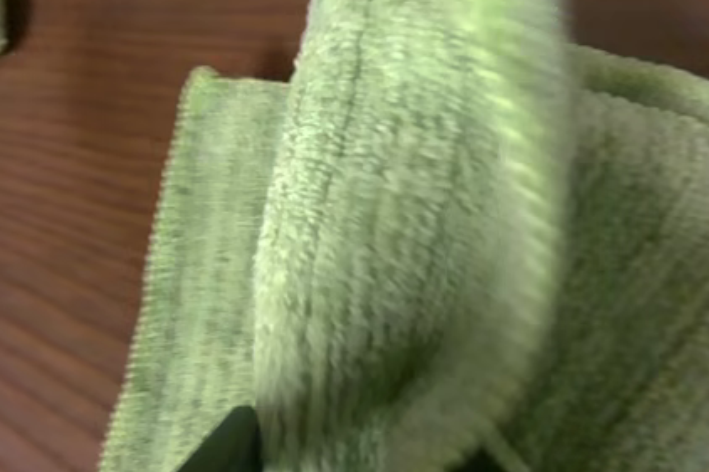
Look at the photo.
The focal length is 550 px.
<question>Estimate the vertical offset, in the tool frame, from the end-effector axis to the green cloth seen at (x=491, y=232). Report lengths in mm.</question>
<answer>up 36 millimeters</answer>
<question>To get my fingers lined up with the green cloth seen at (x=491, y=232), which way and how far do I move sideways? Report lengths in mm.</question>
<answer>right 27 millimeters</answer>
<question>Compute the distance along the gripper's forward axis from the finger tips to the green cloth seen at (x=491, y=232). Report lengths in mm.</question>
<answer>~11 millimeters</answer>
